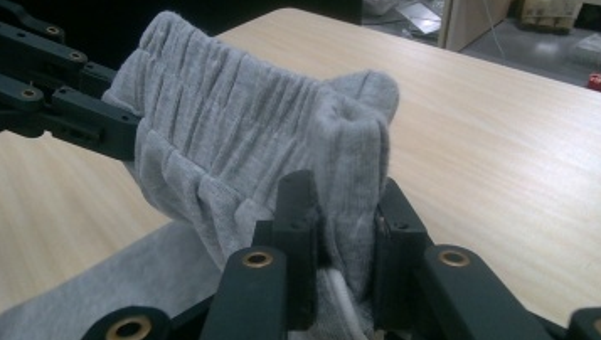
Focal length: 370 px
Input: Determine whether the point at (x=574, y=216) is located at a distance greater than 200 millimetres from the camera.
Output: Yes.
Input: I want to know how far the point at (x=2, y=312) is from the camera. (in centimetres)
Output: About 24.1 centimetres.
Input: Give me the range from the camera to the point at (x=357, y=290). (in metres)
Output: About 0.085 metres.
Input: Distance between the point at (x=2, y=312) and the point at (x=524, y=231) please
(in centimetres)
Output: About 35.6 centimetres.
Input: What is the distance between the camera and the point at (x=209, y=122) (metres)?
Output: About 0.125 metres.
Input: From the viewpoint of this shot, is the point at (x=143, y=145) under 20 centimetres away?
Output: Yes.
